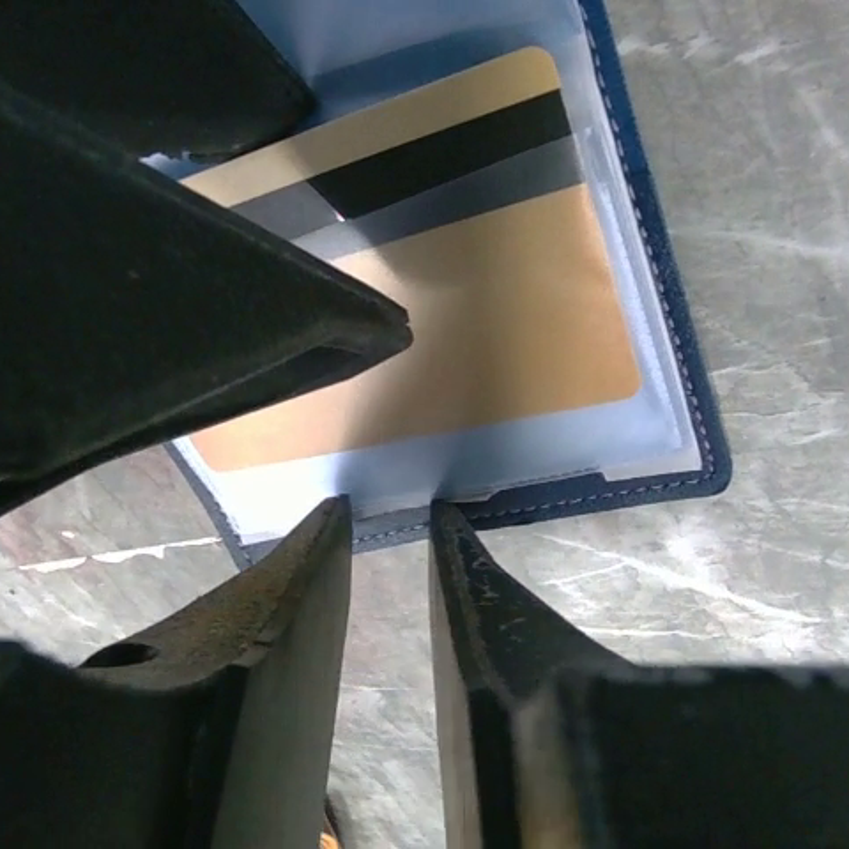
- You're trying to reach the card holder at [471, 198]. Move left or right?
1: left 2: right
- 2
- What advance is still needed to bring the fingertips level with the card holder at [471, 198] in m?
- 0.014m
